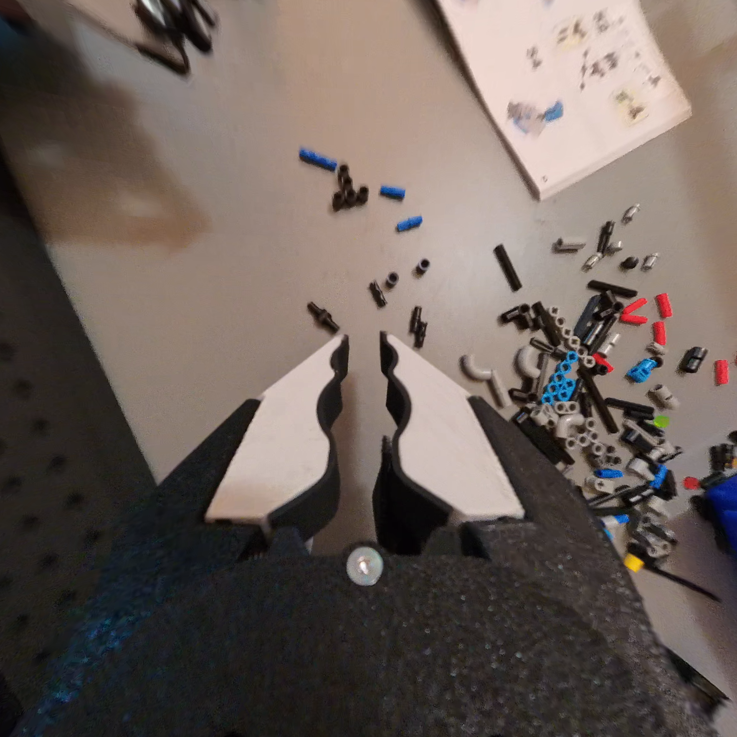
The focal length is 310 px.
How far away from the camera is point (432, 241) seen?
199 millimetres

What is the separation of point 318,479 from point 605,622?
2.17 inches

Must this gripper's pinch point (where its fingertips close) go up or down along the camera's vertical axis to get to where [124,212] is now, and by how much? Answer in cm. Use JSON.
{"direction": "up", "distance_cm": 7.8}

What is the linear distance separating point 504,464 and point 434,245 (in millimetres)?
161

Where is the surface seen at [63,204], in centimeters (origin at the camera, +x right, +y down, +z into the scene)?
(-18.1, -9.7, 18.4)

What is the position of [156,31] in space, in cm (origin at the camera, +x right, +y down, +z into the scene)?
(-7.2, -11.4, 10.5)

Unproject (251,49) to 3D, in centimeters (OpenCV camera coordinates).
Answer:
(-7.4, -20.1, 19.5)

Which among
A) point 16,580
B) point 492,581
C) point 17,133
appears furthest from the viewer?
point 17,133

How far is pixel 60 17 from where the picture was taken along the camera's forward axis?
0.385ft

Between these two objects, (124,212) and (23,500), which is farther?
(124,212)

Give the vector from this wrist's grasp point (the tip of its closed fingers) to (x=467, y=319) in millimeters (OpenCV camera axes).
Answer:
(64, -17, 46)

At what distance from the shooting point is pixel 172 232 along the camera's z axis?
0.616ft

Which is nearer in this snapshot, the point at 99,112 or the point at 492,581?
the point at 492,581

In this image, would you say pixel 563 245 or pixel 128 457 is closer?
pixel 128 457

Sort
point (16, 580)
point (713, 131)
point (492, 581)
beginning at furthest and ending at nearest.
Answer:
point (713, 131)
point (16, 580)
point (492, 581)

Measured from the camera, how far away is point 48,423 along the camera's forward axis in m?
0.161

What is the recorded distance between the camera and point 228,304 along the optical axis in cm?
18.9

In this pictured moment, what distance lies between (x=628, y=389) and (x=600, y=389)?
0.020m

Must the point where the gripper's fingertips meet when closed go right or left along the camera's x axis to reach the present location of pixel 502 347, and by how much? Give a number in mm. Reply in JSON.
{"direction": "right", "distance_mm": 87}

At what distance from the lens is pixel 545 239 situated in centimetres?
20.3

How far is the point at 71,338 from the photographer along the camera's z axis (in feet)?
0.565

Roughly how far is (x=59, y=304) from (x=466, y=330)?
0.781 ft

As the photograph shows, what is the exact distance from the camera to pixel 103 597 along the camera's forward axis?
51 millimetres

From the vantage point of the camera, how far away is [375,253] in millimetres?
196

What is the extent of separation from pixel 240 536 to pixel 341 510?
5.54 inches

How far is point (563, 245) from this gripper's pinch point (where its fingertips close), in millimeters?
148

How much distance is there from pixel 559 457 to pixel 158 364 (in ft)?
0.821
